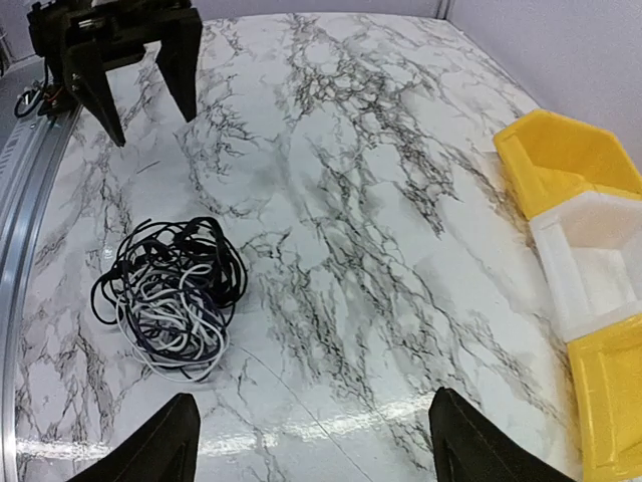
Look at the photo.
the spot at pixel 532,308-the spot at pixel 341,122 closer to camera ... spot at pixel 532,308
the spot at pixel 396,42 depth value (cm) ... 53
estimated depth of the spot at pixel 312,452 (cm) ... 20
the spot at pixel 58,222 depth from viewpoint (cm) ... 28
the spot at pixel 312,452 to the spot at pixel 341,122 straight line (cm) ... 33
the spot at pixel 305,339 or the spot at pixel 508,27 in front ... spot at pixel 305,339
